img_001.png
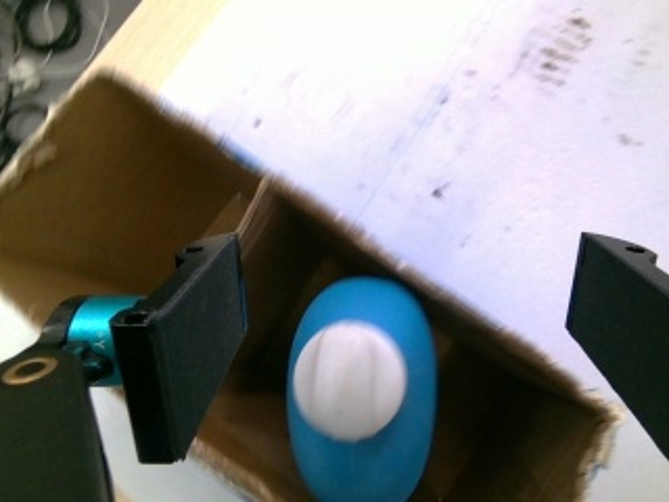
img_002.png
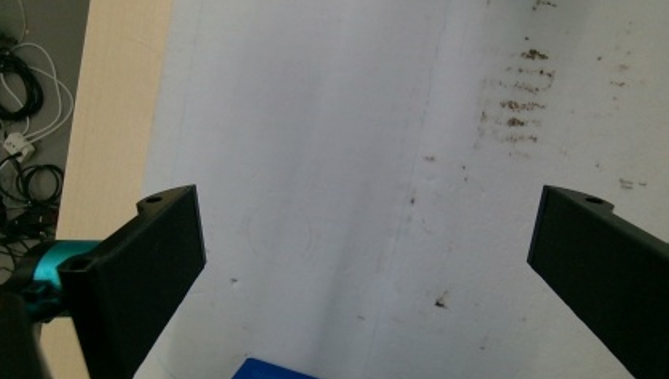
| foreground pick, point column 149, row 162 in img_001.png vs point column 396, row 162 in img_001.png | Point column 149, row 162 in img_001.png. |
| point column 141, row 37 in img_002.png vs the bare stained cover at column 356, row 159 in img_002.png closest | The bare stained cover at column 356, row 159 in img_002.png. |
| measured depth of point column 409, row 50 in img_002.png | 239 millimetres. |
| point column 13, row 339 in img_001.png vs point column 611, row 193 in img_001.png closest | Point column 611, row 193 in img_001.png. |
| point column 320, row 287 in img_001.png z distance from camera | 326 millimetres. |
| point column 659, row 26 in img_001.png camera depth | 331 millimetres. |
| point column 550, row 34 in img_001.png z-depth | 344 millimetres. |
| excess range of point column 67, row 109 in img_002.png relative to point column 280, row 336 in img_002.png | 738 millimetres. |
